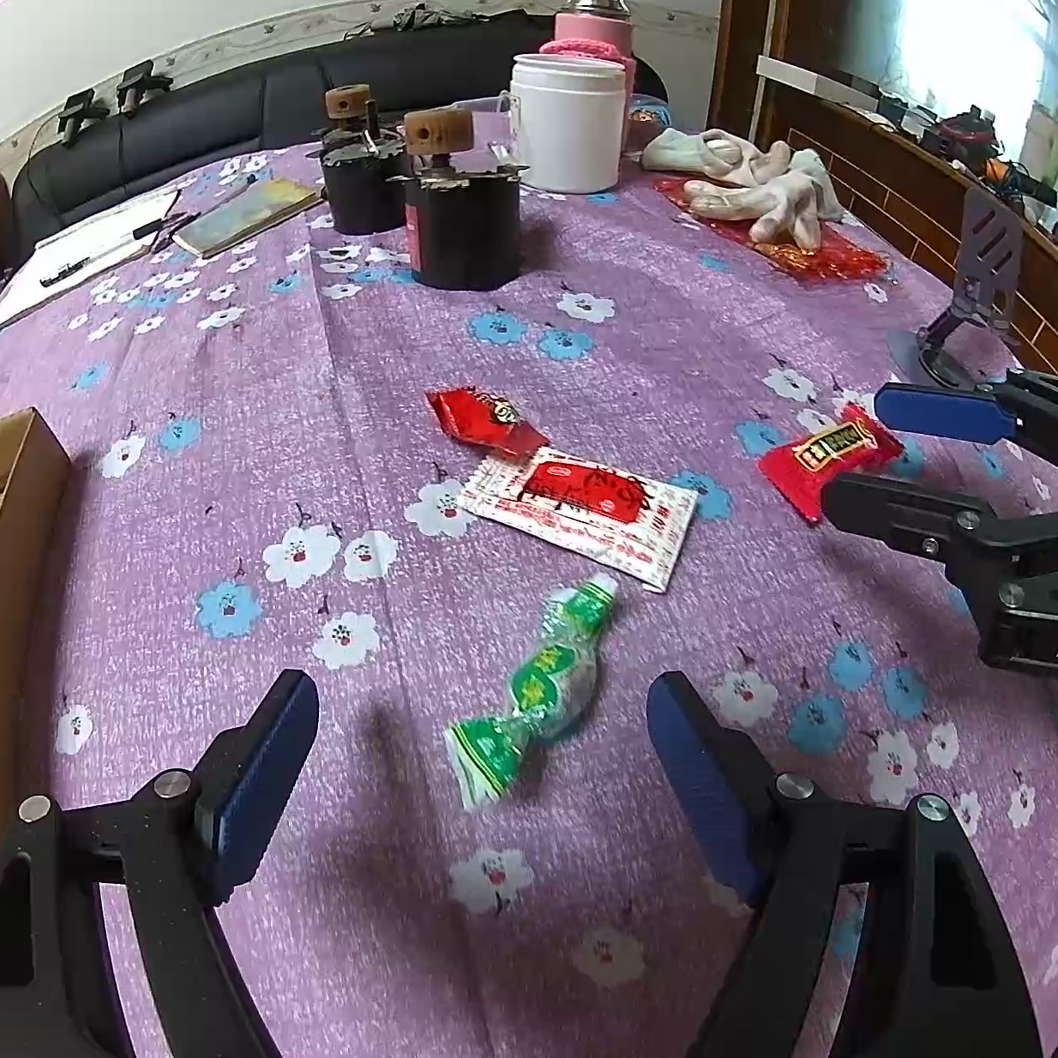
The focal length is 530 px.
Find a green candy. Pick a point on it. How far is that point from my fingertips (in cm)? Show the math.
Where the fingertips would meet: at (481, 671), depth: about 13.1 cm
Green candy: at (555, 684), depth: about 12.3 cm
Ahead = object depth - fingertip depth = 12.3 - 13.1 = -0.8 cm
Right of the fingertips: about 1.8 cm
Down from the fingertips: about 0.1 cm
Total distance = sqrt(ahead^2 + right^2 + down^2) = sqrt((-0.8)^2 + 1.8^2 + 0.1^2) = 2.0 cm
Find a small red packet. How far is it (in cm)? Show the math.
Location: (473, 417)
Opposite edges: (429, 401), (546, 440)
Span in the image = sqrt((546 - 429)^2 + (440 - 401)^2) = 123 px
Real span: about 4.4 cm
Distance from the camera = focal length * real span / span in the image = 530 * 4.4 / 123 = 19.0 cm
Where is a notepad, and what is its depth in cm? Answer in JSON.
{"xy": [273, 201], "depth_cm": 32.8}
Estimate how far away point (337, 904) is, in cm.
10.8
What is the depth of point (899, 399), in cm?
14.6
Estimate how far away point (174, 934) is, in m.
0.042
